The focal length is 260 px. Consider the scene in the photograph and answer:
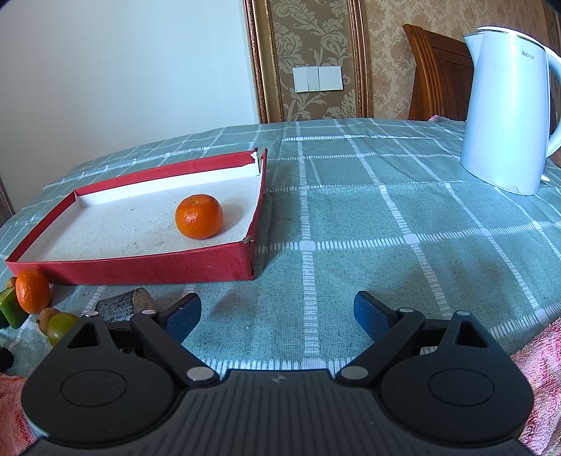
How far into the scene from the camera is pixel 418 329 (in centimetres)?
7.5

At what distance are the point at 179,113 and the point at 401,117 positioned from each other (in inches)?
34.65

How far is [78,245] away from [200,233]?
0.17 metres

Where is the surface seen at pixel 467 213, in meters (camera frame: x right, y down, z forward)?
(0.198, -0.021, 0.222)

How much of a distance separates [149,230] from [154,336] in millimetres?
214

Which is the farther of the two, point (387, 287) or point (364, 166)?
point (364, 166)

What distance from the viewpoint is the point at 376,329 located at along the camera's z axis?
0.344 ft

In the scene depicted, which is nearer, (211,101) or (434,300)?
(434,300)

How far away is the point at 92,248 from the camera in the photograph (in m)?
0.24

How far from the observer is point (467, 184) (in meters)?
0.27

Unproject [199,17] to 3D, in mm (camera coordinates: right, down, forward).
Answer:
(-265, -728, 625)

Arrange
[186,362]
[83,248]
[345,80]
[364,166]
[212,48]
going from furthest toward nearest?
[345,80] → [212,48] → [364,166] → [83,248] → [186,362]

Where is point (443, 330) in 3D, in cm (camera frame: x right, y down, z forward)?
(6.0, 3.5, 7.6)

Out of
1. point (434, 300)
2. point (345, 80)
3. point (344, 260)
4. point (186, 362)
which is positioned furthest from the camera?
point (345, 80)

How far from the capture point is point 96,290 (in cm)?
18.8

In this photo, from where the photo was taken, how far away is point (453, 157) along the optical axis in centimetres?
35.0

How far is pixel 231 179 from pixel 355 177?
155 millimetres

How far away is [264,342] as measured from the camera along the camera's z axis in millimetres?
144

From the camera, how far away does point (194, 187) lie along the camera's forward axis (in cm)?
32.3

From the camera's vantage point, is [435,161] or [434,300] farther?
[435,161]

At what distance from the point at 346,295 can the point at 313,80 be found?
81.1 centimetres

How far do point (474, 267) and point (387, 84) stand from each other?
974mm

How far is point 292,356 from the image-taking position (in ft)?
0.44
